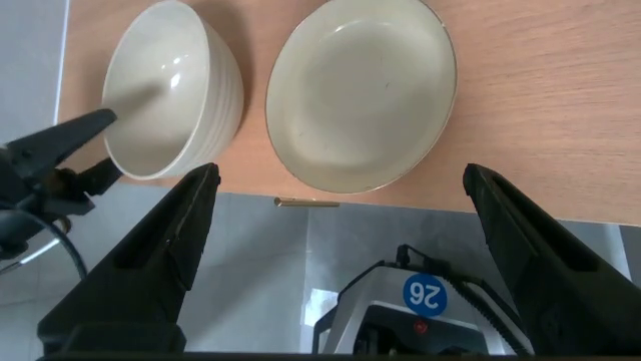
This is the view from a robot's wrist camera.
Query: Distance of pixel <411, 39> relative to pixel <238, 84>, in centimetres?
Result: 14.5 cm.
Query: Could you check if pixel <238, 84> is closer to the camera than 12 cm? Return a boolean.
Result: False
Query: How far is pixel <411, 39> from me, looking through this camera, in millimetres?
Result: 231 mm.
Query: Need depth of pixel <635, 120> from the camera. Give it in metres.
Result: 0.179 m.
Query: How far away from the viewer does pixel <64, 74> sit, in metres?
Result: 0.537 m.
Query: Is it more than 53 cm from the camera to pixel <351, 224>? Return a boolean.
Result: True
